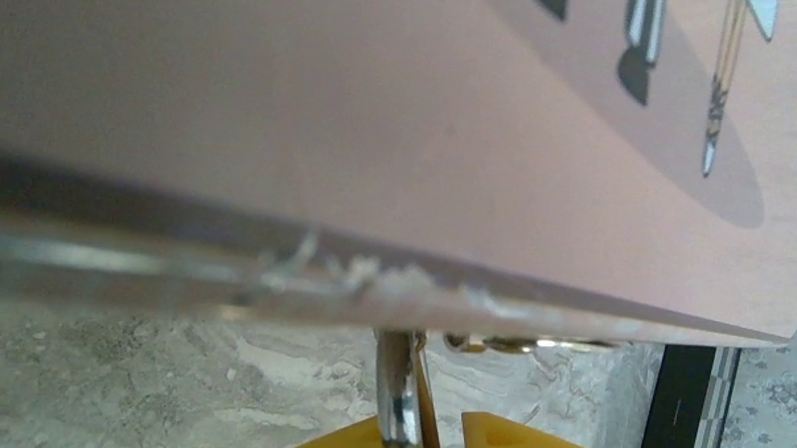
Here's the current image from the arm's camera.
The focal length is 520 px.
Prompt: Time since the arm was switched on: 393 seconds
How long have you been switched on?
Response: 393 seconds

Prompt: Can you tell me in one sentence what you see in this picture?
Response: I see a close-up of the worn edge of a pale pinkish surface with utensil-like shapes on it, with shiny metal parts, yellow gripper fingers and a marbled grey floor below.

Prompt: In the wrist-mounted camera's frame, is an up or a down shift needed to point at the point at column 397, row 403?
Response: Up.

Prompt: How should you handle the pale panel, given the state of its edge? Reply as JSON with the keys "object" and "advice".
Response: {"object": "pale panel", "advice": "Move slowly near it and avoid scraping or catching the chipped, worn edge."}

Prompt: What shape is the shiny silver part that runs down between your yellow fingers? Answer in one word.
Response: Cylindrical

